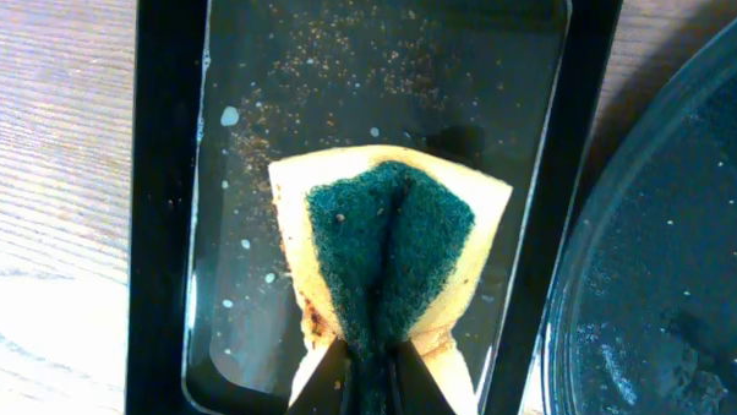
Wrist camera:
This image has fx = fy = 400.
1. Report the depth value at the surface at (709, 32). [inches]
Maybe 6.4 inches.
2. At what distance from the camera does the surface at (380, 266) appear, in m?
It's 0.088 meters away.
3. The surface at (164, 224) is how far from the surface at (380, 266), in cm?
approx 16.0 centimeters
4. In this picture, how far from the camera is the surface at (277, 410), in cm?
Looks like 23.3 centimeters.
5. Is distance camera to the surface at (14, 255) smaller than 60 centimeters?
Yes
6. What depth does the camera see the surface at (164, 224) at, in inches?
About 8.1 inches.
